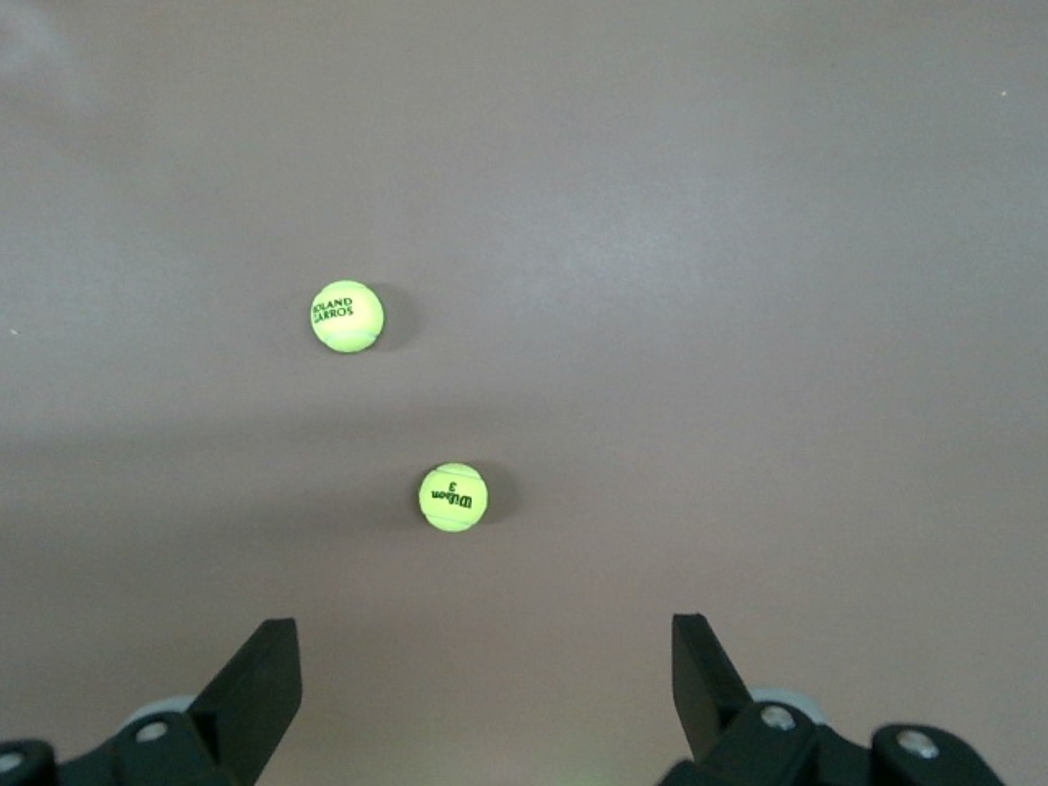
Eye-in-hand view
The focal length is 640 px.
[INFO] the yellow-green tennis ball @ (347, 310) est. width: 6.6 centimeters
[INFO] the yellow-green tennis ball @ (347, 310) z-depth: 58.8 centimeters
